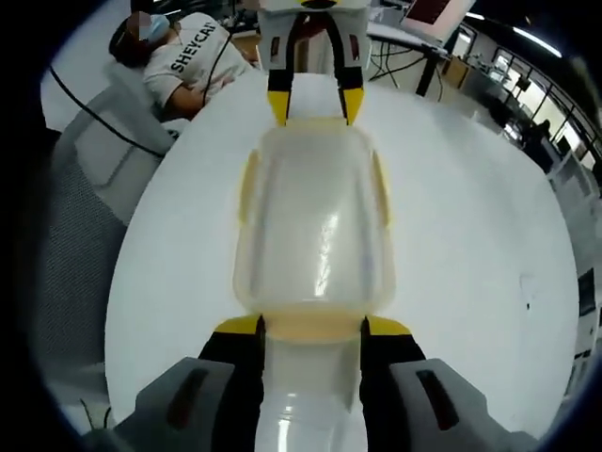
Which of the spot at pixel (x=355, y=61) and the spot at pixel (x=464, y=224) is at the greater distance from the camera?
spot at pixel (x=464, y=224)

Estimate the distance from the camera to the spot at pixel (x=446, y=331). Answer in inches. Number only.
6

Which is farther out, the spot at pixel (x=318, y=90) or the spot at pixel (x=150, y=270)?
spot at pixel (x=318, y=90)

